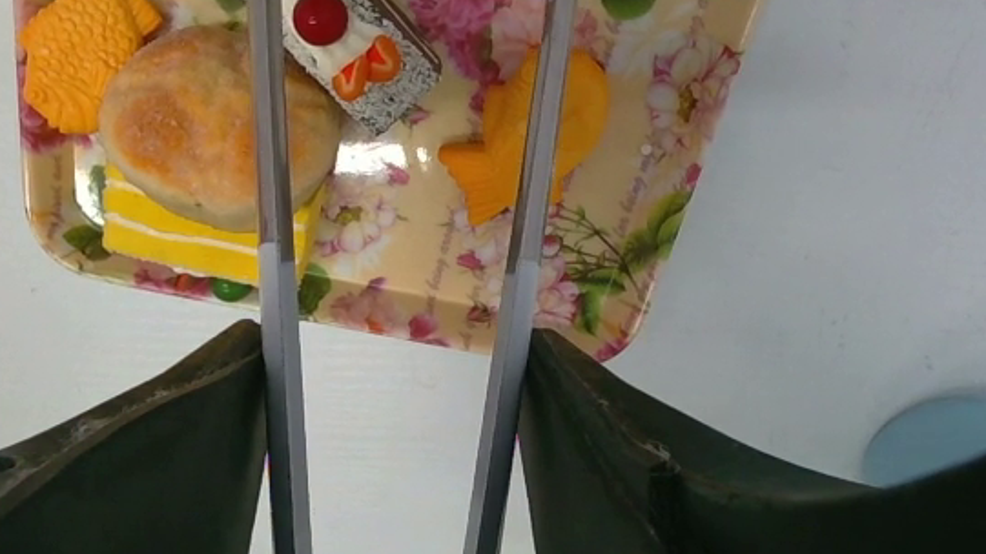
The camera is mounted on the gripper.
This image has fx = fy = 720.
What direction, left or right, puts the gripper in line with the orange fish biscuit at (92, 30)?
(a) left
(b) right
a
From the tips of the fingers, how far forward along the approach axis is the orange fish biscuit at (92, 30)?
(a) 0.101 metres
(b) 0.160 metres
a
